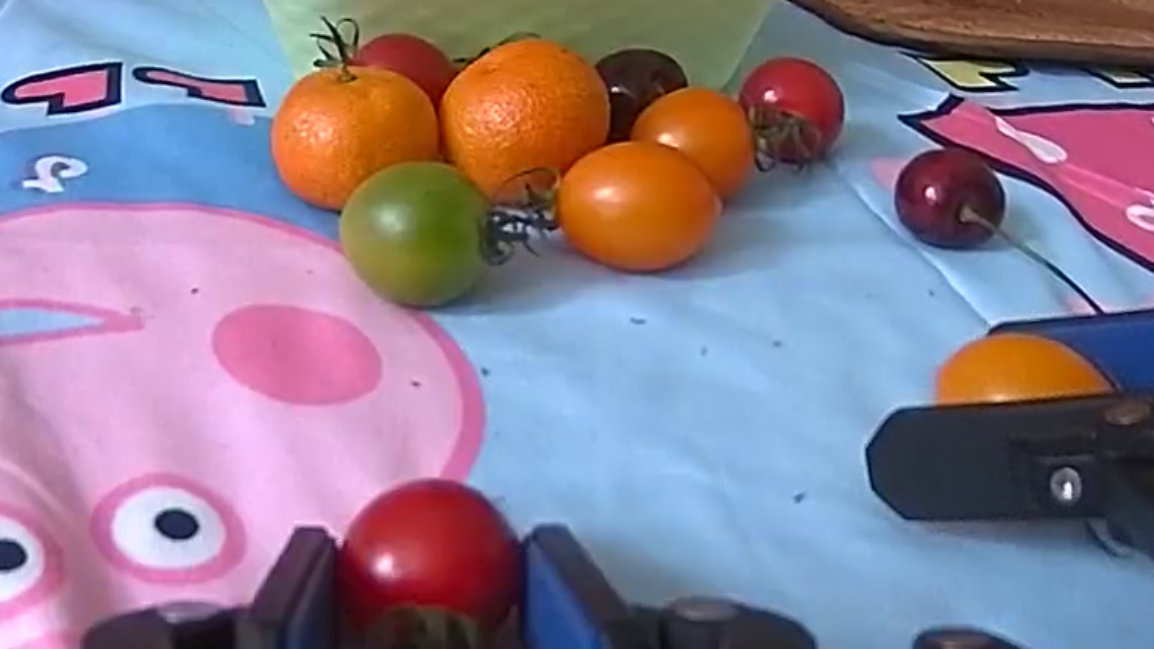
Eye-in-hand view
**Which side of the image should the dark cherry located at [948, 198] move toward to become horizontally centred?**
Left.

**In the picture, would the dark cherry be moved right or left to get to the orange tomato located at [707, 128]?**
Left.

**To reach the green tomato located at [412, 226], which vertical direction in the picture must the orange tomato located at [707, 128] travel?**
Down.

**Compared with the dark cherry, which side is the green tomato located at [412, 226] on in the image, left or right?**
Left.

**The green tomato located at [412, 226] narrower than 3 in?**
Yes.

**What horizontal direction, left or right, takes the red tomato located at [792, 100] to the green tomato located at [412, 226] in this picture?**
Left.

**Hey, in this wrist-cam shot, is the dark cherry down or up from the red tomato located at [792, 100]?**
Down.

